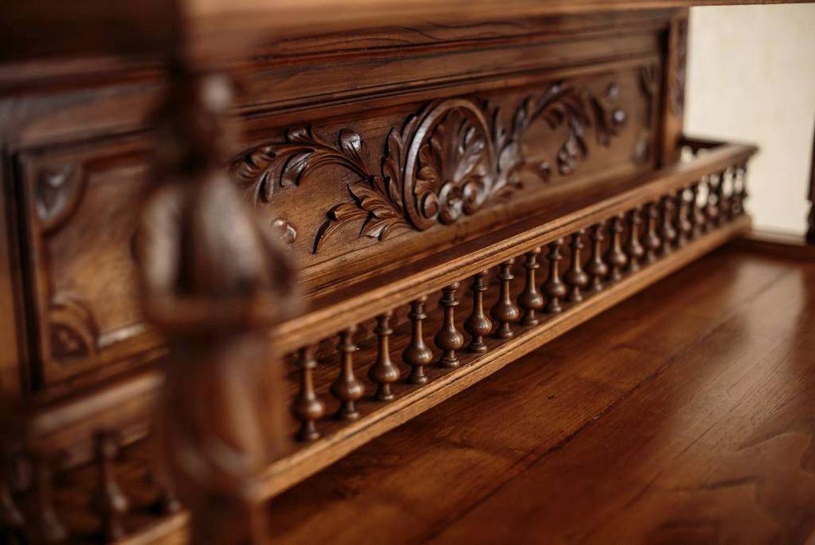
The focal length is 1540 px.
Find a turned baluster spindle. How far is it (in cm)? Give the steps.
Position in the image: (347, 379)
Edges: (346, 328), (348, 419)
Apparent size = √((348 - 346)² + (419 - 328)²) = 91 px
Real size ≈ 6.8 cm
Distance from the camera = focal length · real size / apparent size = 1540 · 6.8 / 91 = 115.1 cm
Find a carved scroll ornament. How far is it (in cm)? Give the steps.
Position in the image: (434, 158)
Edges: (244, 188), (623, 123)
Apparent size = √((623 - 244)² + (188 - 123)²) = 385 px
Real size ≈ 35.6 cm
Distance from the camera = focal length · real size / apparent size = 1540 · 35.6 / 385 = 142.4 cm
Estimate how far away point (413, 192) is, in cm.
140.5
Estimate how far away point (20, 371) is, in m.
1.092
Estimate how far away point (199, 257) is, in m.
0.878
